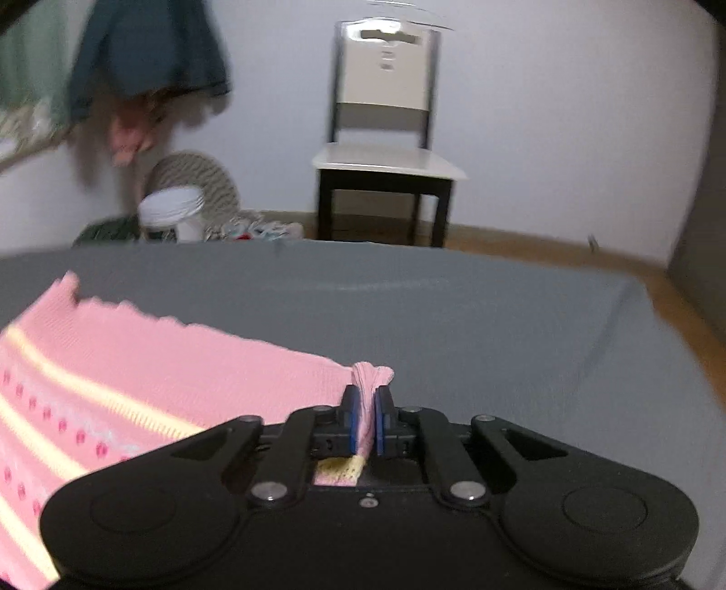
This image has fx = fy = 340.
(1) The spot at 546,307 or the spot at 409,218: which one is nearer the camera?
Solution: the spot at 546,307
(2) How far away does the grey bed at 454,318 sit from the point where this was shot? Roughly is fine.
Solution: 21 centimeters
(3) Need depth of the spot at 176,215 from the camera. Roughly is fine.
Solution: 95 centimeters
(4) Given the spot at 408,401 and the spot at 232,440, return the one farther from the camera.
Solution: the spot at 408,401
